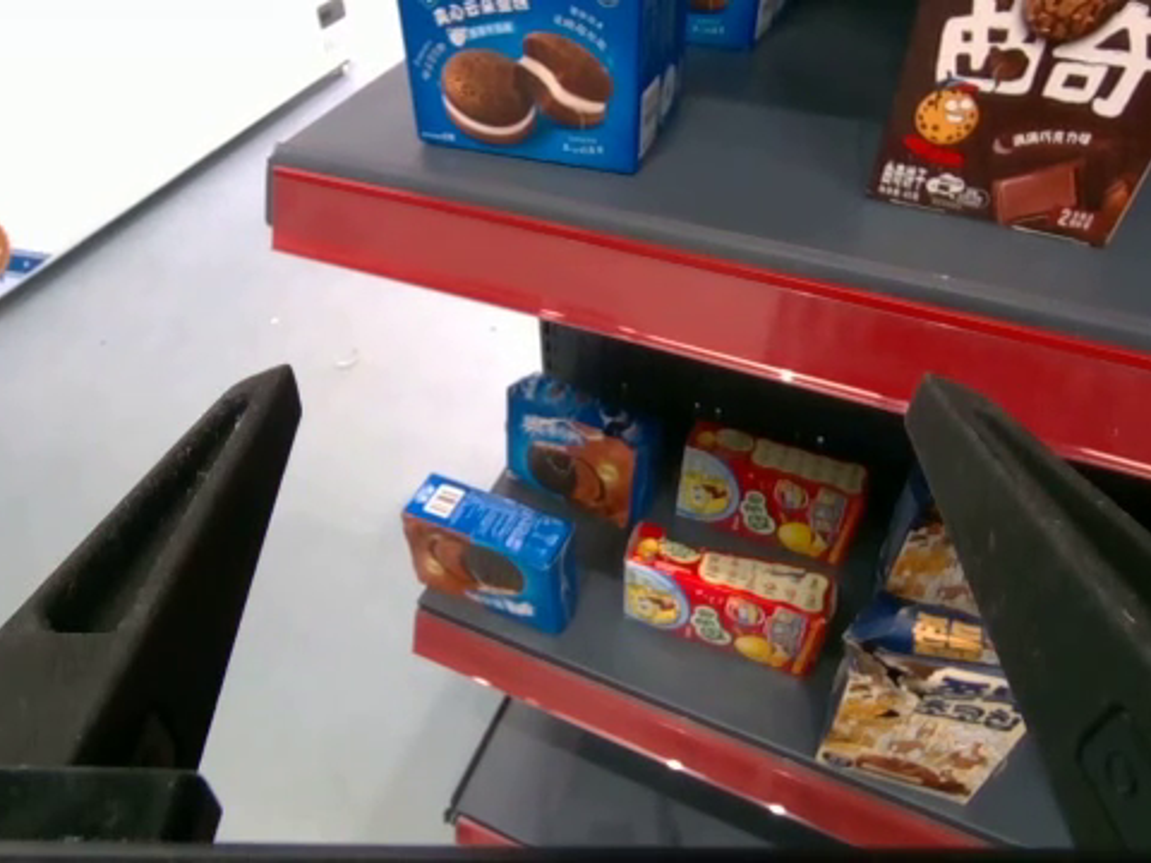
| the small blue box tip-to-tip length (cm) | 13.8 |
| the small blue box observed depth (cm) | 58.7 |
